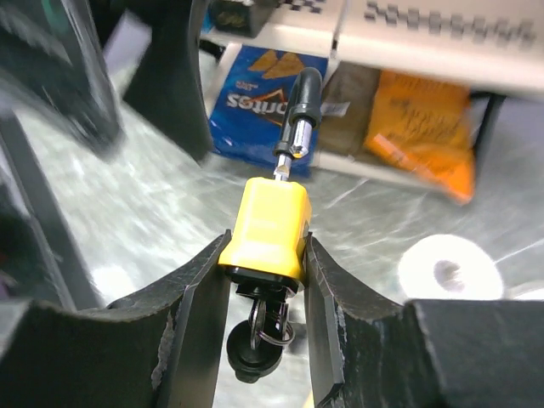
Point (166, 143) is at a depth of 22.9 in.
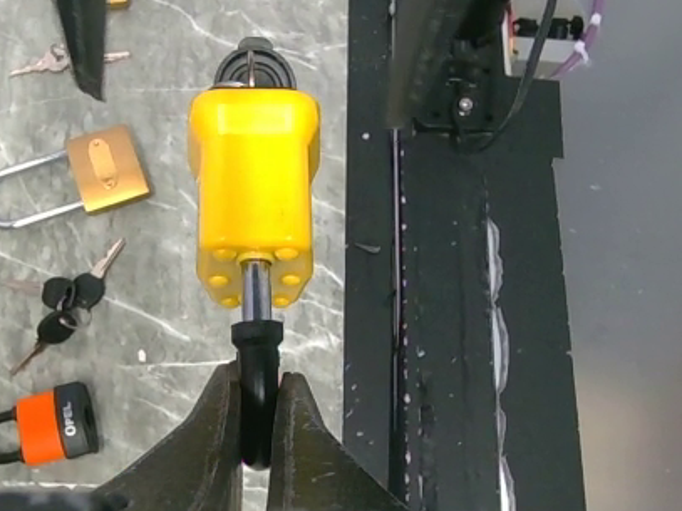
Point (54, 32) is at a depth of 19.4 in.
